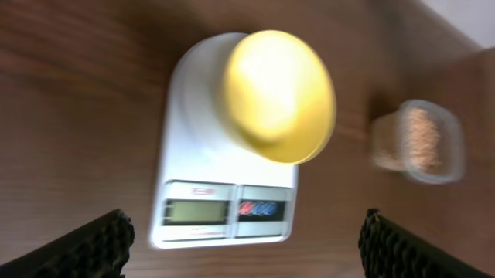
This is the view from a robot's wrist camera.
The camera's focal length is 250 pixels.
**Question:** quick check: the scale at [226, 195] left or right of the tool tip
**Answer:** left

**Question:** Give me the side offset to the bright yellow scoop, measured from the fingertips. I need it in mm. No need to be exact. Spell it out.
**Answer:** right: thirty millimetres

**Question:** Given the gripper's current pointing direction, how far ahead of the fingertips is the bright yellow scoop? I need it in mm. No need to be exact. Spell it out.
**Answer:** one hundred eighty-nine millimetres

